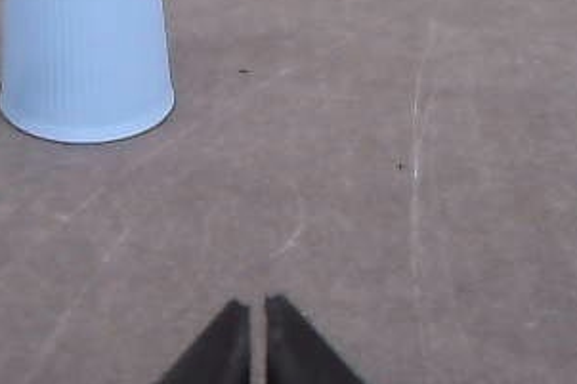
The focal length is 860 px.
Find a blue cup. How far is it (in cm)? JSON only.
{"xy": [83, 29], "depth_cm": 36.8}
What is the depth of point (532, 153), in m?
0.41
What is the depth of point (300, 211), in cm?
35.4
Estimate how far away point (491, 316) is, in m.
0.31
